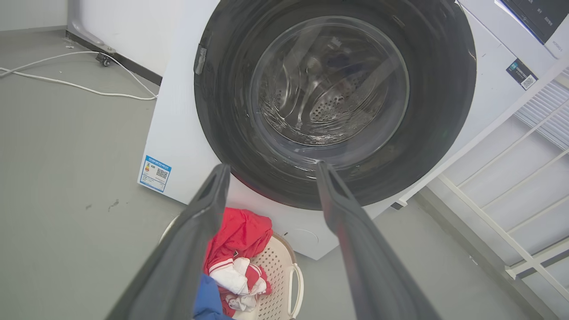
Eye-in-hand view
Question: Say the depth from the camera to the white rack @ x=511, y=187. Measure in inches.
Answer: 57

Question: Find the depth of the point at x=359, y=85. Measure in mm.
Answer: 428

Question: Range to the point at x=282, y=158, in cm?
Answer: 51

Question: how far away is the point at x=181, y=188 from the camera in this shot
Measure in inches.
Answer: 24

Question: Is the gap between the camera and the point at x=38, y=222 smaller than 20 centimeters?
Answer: no

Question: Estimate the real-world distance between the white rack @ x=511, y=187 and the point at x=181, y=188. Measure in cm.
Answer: 208

